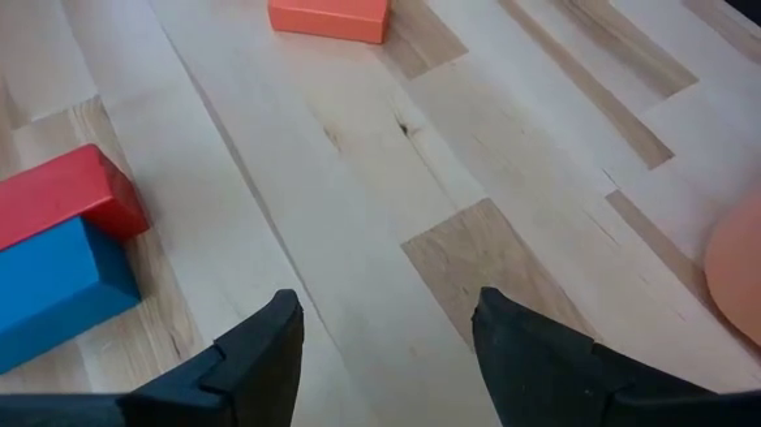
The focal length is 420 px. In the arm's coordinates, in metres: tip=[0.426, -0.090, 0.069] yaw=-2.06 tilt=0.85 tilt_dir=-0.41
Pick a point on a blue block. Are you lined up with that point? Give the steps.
Blue block: pixel (17, 300)
Going straight down, the gripper lands at: (388, 360)
Error right in the image ≈ -0.124 m
Error up in the image ≈ 0.013 m
Image right, in the arm's axes = (cos(yaw), sin(yaw)) = (cos(-2.06), sin(-2.06)) = (-0.470, -0.883)
Image up, in the arm's axes = (-sin(yaw), cos(yaw)) = (0.883, -0.470)
Move = error right × image right + error up × image up = -0.124 × (-0.470, -0.883) + 0.013 × (0.883, -0.470) = (0.070, 0.103) m
New position = tip + move = (0.426, -0.090) + (0.070, 0.103) = (0.496, 0.013) m
Distance to move = √(0.070² + 0.103²) = 0.125 m
Lined up (within 0.02 m)? 0.125 ≥ 0.02, so no
